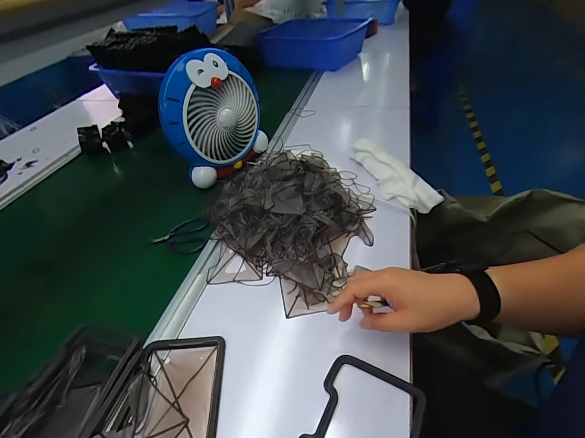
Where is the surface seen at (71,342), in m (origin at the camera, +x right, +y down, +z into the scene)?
(-0.283, 0.159, 0.411)

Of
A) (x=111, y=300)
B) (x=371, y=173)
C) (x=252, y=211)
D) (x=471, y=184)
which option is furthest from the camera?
(x=471, y=184)

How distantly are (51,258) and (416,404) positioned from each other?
3.934 feet

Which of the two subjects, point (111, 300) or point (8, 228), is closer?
point (8, 228)

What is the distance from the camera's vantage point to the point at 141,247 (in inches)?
47.01

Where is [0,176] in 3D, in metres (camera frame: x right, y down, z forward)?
(-0.708, -0.103, 0.780)

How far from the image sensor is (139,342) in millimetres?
405

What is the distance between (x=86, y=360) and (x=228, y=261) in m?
0.23

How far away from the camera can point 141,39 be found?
987 mm

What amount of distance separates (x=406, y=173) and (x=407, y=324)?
351mm

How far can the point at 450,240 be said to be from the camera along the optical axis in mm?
1026

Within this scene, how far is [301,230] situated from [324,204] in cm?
7.4

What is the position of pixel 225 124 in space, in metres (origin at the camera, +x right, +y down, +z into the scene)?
(-0.135, -0.191, 0.650)

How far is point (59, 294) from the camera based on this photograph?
111.8 centimetres

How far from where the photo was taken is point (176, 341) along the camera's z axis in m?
0.42

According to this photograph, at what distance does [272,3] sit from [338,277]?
173.9 cm

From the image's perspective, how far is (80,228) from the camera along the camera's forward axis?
1088 mm

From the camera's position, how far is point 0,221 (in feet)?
3.18

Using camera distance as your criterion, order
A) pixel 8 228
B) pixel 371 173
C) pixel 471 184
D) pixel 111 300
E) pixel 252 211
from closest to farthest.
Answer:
pixel 252 211, pixel 371 173, pixel 8 228, pixel 111 300, pixel 471 184

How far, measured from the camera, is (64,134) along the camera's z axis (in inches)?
37.20

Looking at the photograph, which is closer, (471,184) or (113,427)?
(113,427)

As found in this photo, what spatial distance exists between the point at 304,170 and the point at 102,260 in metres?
0.92

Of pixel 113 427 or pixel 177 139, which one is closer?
pixel 113 427
